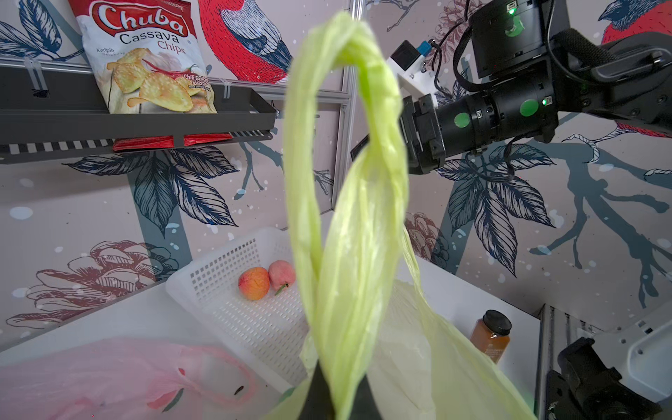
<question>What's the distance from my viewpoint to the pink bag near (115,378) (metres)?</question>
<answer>0.36 m</answer>
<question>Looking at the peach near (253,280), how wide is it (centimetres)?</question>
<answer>6 cm</answer>
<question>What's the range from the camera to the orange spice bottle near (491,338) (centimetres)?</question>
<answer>42 cm</answer>
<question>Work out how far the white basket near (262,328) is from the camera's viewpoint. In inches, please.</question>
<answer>19 in</answer>
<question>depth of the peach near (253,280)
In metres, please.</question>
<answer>0.51 m</answer>
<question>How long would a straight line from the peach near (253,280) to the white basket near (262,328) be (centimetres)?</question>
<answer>9 cm</answer>
